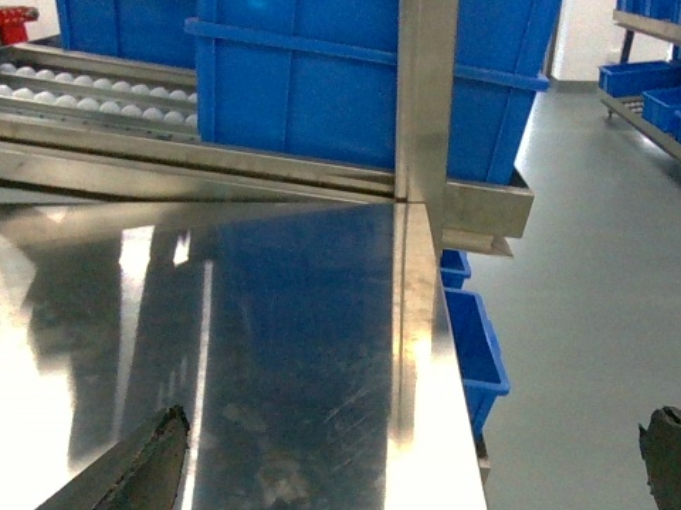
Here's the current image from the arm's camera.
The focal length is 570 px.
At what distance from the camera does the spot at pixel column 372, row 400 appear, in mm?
About 404 millimeters.
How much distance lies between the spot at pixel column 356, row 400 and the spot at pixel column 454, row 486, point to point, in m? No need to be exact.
About 0.10 meters.
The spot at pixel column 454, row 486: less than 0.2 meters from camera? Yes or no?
No.
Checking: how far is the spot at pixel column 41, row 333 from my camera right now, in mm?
About 486 millimeters.
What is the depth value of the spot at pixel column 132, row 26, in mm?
About 1213 millimeters.
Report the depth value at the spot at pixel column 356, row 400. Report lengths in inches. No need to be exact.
About 16 inches.
